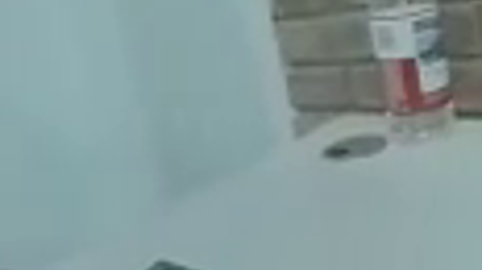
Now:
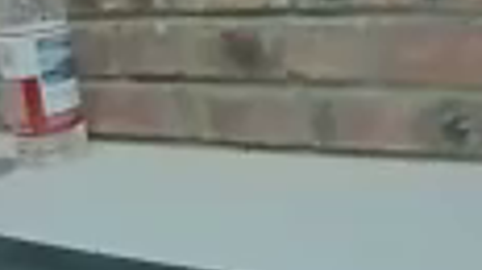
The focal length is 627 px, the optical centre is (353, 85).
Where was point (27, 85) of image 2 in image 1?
[404, 65]
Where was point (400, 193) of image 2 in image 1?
out of view
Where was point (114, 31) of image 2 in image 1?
[476, 11]
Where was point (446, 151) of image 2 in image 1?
out of view
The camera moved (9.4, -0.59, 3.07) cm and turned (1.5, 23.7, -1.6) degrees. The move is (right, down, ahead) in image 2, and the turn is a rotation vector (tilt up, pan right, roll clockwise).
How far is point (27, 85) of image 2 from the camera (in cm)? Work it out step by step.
In image 1: (404, 65)
Lens distortion: too large to triangulate
Depth ~ 49.6 cm
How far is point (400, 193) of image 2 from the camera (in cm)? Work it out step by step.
In image 1: out of view, so can't triangulate
Depth ~ 44.9 cm
